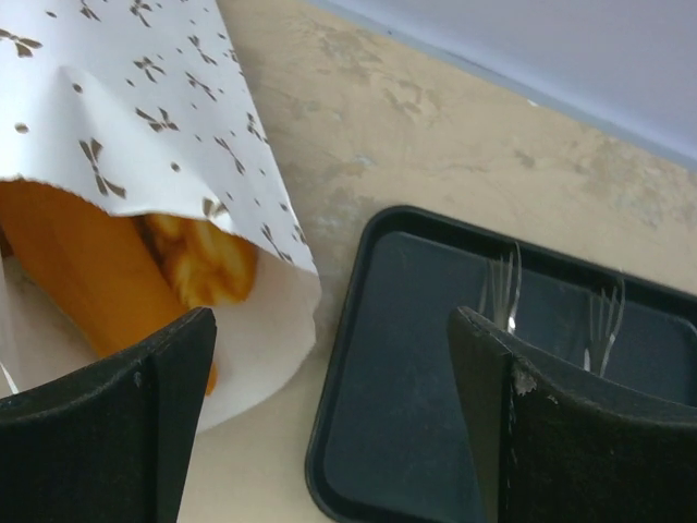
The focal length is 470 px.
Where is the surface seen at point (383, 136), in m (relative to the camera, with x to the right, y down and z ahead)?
(0.032, -0.113, 0.429)

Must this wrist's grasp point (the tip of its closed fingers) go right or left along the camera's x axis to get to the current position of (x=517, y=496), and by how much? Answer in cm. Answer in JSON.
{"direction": "right", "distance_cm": 4.0}

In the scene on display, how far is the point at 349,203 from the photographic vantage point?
0.402 meters

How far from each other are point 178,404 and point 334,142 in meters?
0.335

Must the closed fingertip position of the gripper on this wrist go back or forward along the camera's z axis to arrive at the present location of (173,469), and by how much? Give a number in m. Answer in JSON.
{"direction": "back", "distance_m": 0.037}

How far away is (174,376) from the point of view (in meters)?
0.112

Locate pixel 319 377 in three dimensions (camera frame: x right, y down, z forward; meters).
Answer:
(-0.022, 0.087, 0.352)

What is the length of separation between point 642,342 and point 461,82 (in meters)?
0.293

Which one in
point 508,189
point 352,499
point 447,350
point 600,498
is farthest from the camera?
point 508,189

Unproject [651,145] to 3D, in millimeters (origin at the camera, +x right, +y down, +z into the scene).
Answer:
(313, -120, 491)

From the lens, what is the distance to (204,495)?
31.2 cm

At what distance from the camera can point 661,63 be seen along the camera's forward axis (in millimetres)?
429

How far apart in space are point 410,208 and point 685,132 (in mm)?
324

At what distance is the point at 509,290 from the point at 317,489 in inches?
8.79

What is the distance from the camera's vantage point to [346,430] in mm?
343

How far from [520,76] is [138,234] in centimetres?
39.8

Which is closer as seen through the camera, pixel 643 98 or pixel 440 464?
pixel 440 464

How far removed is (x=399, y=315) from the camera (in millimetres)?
379

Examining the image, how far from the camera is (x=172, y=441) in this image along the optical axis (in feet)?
0.361

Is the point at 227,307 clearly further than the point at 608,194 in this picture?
No

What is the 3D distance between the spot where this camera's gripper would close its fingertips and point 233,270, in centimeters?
19.6

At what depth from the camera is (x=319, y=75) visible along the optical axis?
437 mm

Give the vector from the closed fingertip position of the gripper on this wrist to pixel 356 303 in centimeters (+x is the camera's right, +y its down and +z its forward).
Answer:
(1.2, 1.5, 22.0)

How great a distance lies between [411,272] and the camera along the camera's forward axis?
0.392 m

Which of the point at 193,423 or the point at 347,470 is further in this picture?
the point at 347,470

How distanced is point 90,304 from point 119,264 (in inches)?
1.16

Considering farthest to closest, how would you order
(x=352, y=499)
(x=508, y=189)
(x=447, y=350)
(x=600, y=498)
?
(x=508, y=189) → (x=447, y=350) → (x=352, y=499) → (x=600, y=498)
